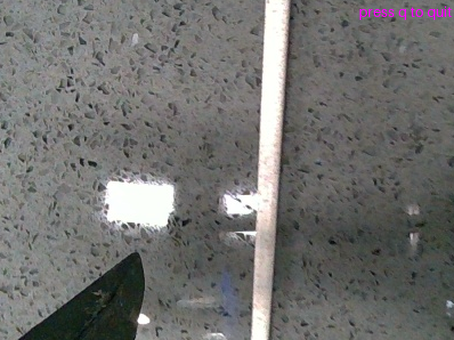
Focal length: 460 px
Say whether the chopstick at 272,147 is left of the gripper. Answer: Yes
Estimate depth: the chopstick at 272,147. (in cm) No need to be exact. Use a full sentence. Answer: From where the picture was taken, the chopstick at 272,147 is about 13 centimetres away.
